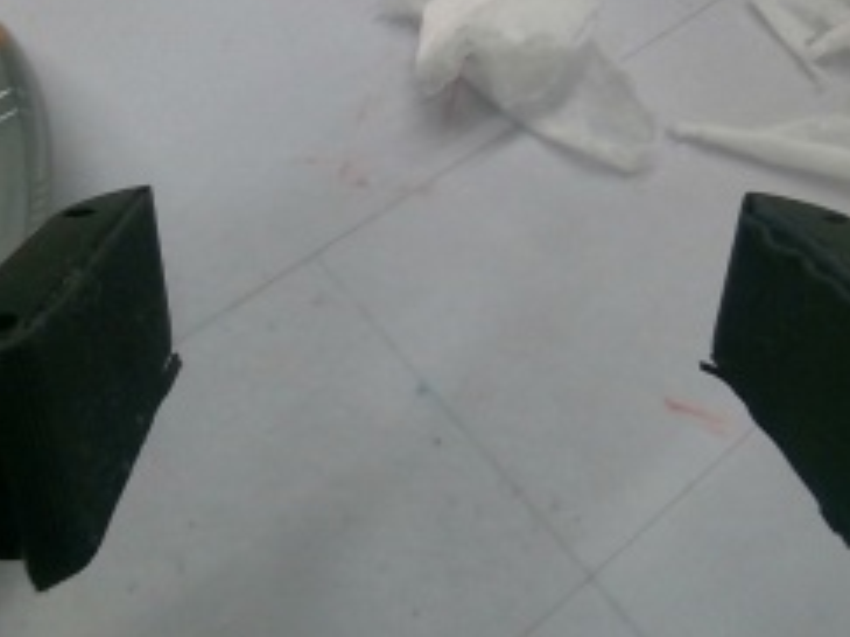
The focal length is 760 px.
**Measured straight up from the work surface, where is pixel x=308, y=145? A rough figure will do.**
0 cm.

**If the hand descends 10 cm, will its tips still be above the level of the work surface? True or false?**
False.

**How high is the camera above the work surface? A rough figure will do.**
15 cm.

